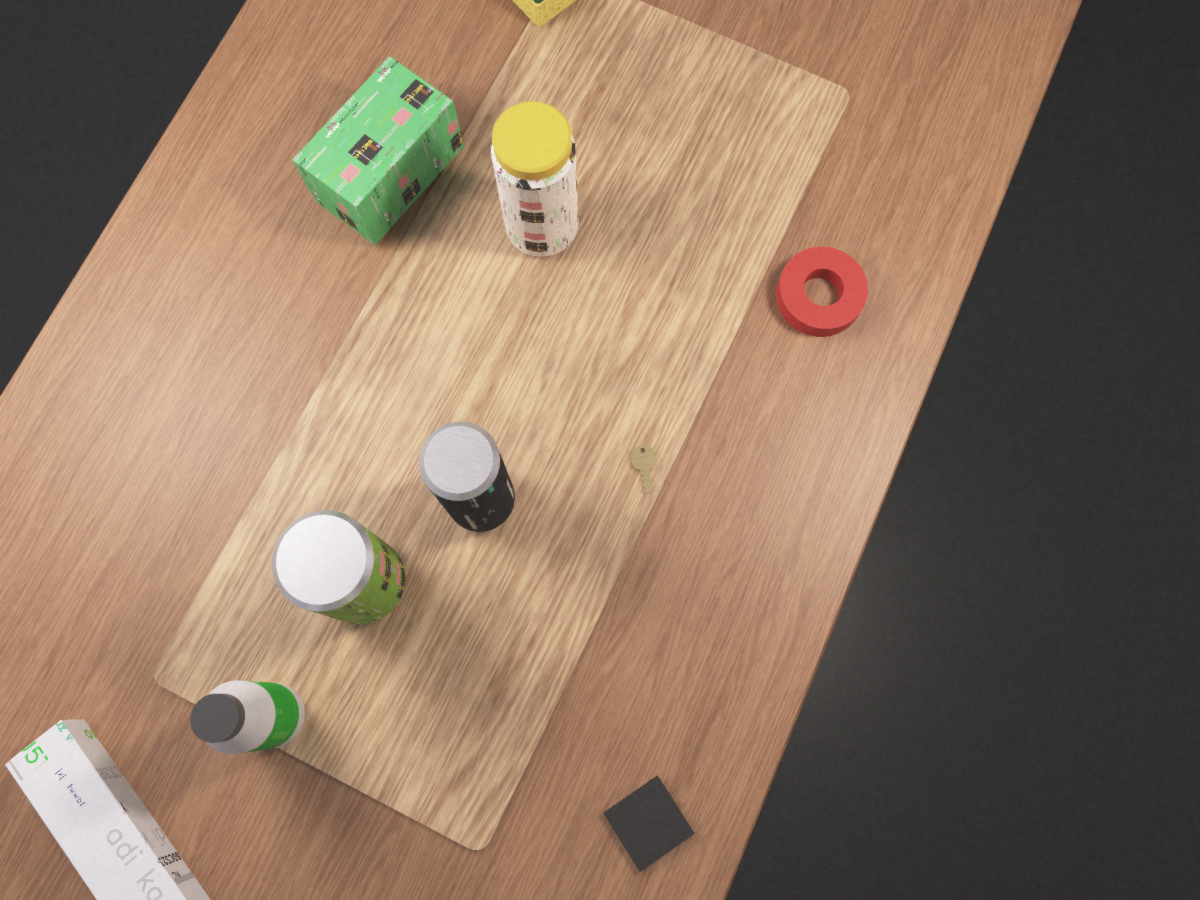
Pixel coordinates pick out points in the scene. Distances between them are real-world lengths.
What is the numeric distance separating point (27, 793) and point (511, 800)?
0.335 m

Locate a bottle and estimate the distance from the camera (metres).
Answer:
(248, 716), 0.659 metres

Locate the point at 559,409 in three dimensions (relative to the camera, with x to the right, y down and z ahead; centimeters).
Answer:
(-3.2, -3.2, 81.4)

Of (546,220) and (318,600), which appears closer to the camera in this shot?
(318,600)

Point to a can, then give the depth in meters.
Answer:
[337,568], 0.661 meters

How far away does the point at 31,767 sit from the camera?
71.7cm

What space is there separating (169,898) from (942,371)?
126.1 centimetres

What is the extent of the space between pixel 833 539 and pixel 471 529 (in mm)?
278

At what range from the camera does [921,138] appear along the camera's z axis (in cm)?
87.5

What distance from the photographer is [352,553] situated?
66.3 centimetres

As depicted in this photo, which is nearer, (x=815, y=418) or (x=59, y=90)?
(x=815, y=418)

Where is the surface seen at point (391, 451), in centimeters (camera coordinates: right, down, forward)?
(-16.3, 0.1, 80.5)

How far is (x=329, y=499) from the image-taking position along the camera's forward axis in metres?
0.796

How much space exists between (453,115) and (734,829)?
0.586m

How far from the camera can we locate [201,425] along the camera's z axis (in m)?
0.813

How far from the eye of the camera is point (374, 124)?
79.6 centimetres

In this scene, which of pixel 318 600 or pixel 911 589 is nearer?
pixel 318 600

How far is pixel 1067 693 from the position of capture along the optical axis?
4.758 feet

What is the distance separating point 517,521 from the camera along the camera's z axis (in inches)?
31.19
